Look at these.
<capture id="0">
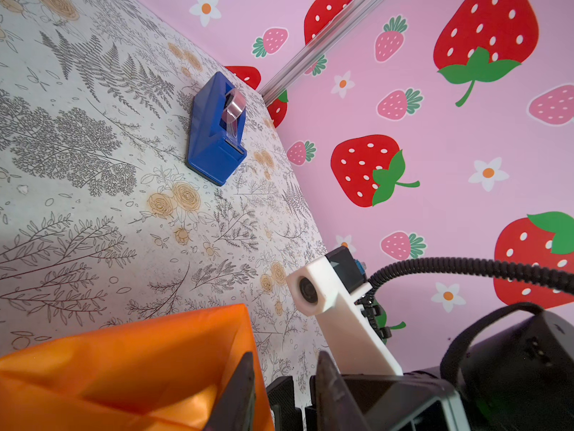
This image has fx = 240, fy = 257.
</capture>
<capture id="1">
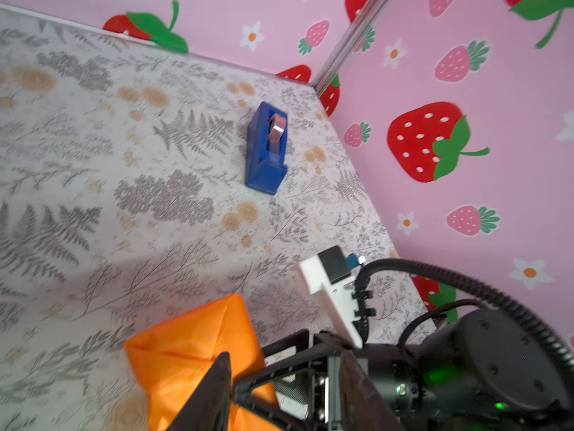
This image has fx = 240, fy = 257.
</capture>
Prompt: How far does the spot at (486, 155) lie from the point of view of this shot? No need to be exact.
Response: 49cm

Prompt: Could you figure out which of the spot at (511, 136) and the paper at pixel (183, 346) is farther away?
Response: the spot at (511, 136)

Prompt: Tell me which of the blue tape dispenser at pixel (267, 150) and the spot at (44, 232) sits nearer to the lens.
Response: the spot at (44, 232)

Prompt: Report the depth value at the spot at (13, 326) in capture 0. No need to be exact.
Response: 14cm

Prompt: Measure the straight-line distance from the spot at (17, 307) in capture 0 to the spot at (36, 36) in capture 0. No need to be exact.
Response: 24cm

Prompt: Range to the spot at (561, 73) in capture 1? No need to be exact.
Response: 40cm

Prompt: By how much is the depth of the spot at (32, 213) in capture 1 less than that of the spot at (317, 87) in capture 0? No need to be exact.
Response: 41cm

